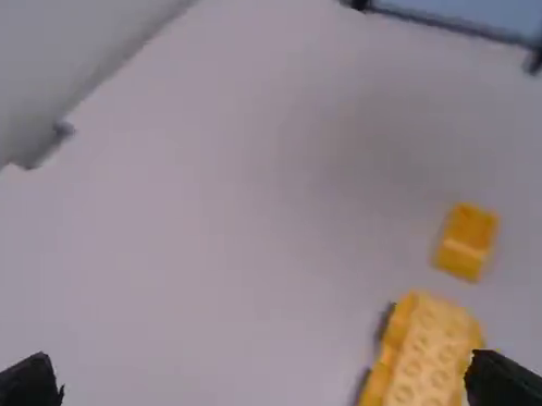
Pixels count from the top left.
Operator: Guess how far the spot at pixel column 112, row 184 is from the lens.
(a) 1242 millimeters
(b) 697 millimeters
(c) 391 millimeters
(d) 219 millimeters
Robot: (c)
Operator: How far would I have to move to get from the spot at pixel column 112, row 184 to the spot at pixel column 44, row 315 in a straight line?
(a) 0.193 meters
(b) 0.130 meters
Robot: (b)
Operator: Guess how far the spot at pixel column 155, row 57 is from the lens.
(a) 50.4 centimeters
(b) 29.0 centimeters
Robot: (a)
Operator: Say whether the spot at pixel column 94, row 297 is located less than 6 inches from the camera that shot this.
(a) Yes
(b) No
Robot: (b)
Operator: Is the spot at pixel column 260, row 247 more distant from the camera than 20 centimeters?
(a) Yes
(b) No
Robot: (a)
